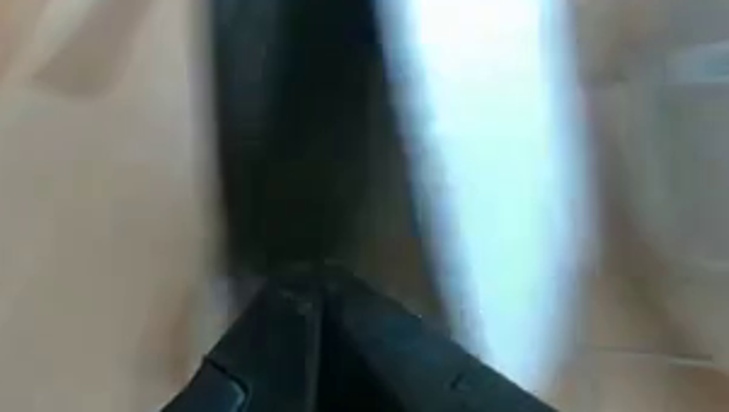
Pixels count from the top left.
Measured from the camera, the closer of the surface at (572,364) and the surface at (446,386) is the surface at (446,386).
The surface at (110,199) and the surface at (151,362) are 2.5 inches apart.
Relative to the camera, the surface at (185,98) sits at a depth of 12.1 inches.
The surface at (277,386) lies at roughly 2.8 inches from the camera.
